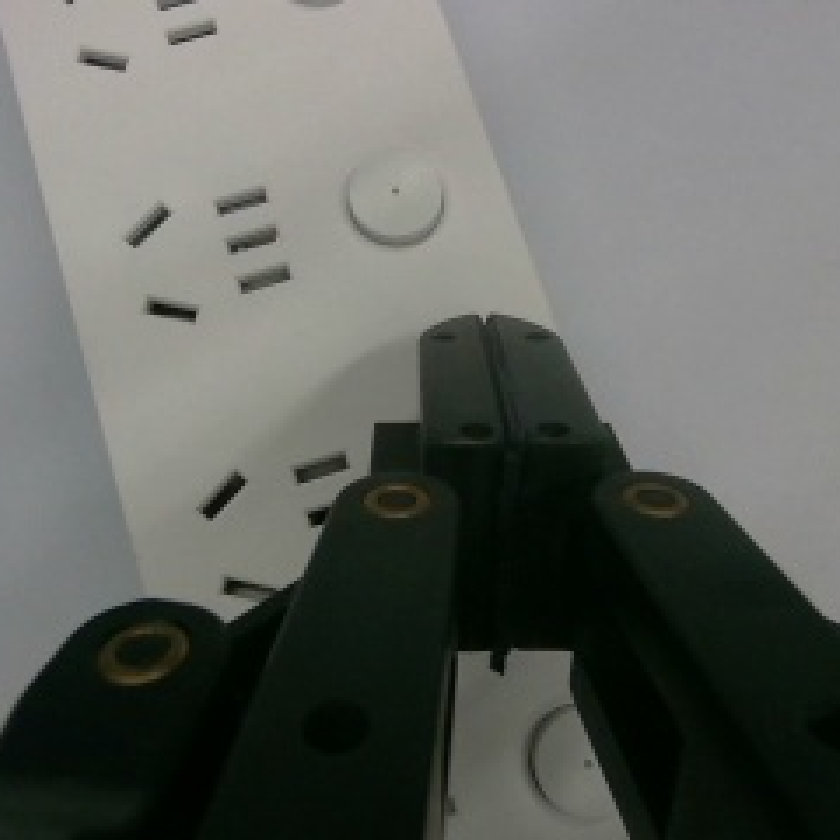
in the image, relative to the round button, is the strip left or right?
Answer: left
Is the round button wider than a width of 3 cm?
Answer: No
